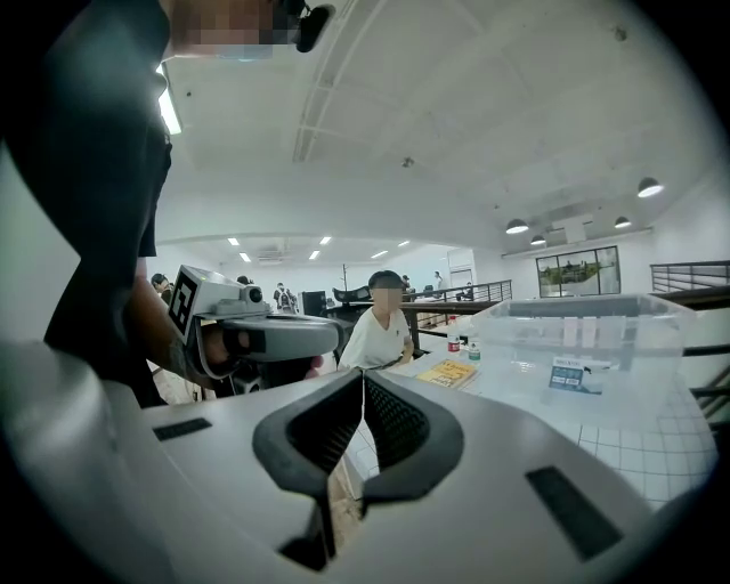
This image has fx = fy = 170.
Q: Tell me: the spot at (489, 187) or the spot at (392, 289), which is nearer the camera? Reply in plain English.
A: Of the spot at (489, 187) and the spot at (392, 289), the camera is closer to the spot at (392, 289).
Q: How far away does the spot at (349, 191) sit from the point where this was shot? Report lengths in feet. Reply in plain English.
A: From the viewpoint of this photo, the spot at (349, 191) is 9.0 feet away.
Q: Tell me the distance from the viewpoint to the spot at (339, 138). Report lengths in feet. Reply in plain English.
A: Relative to the camera, the spot at (339, 138) sits at a depth of 7.0 feet.
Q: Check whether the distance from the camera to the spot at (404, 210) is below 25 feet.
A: yes
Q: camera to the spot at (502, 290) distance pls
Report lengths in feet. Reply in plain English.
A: The spot at (502, 290) appears at a camera distance of 18.1 feet.
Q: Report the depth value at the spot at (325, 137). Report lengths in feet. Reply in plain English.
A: The depth at the spot at (325, 137) is 6.8 feet.
